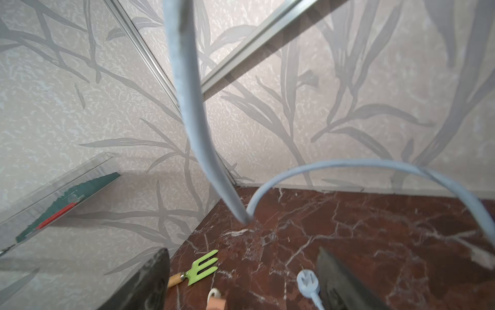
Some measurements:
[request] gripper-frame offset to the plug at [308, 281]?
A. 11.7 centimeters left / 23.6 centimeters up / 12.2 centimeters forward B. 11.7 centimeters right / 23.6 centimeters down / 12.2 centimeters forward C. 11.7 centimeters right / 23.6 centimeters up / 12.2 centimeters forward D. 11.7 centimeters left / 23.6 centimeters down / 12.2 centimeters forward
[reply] B
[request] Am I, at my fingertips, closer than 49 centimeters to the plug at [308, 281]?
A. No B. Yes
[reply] B
